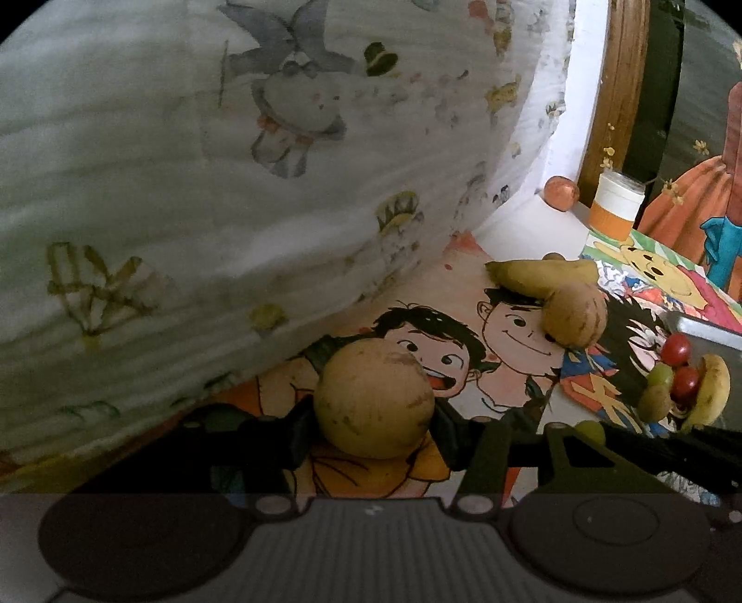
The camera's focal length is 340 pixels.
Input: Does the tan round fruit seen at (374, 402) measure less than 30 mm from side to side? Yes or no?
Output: No
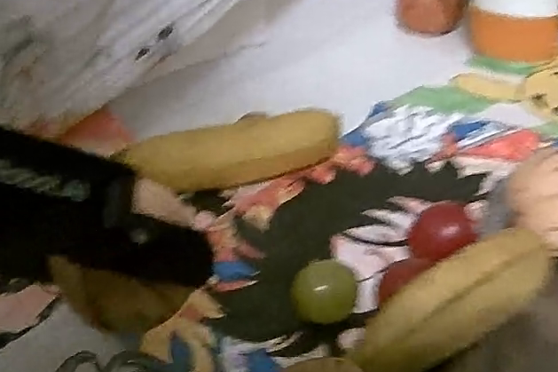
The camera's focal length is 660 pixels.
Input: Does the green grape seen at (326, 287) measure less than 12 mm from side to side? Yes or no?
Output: No
